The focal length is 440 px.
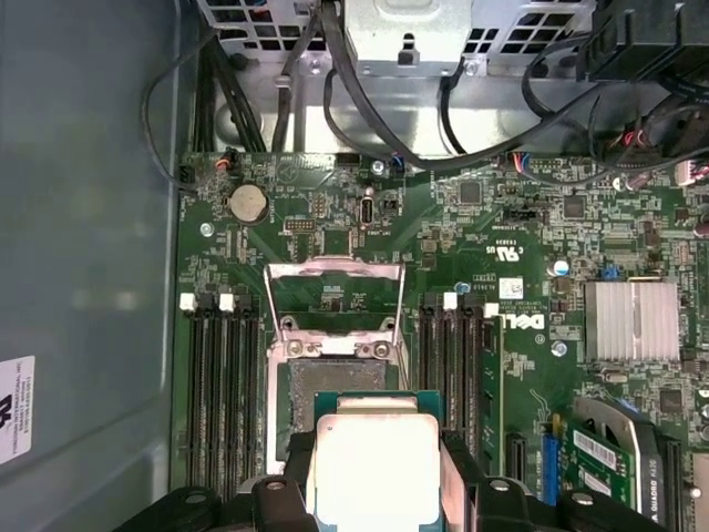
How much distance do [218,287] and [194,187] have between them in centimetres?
5.5

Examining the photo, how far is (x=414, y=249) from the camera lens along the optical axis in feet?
0.797

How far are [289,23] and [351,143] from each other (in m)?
0.070

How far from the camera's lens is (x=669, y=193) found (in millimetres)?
244

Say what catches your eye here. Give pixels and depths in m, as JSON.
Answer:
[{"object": "motherboard", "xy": [521, 254], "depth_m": 0.243}, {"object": "cpu", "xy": [378, 466], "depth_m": 0.149}, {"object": "socket", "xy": [332, 382], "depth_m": 0.235}]

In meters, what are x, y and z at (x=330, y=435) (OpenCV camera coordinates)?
(-0.007, 0.056, 0.149)

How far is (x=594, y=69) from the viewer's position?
0.634 ft

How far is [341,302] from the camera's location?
24.1 cm

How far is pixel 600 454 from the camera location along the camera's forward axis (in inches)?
7.31

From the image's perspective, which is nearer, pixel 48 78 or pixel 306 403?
pixel 48 78

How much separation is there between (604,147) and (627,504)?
0.178 m

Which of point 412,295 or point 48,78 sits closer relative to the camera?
point 48,78

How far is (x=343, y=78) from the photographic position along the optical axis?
18.1 cm

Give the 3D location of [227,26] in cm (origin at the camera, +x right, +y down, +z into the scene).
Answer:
(-6.6, -13.0, 23.2)

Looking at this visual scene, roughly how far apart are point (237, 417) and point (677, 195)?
27.3 cm

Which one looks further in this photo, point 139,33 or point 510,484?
point 139,33

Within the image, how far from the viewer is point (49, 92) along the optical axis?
14.2 cm

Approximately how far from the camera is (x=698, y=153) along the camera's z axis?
0.240 metres
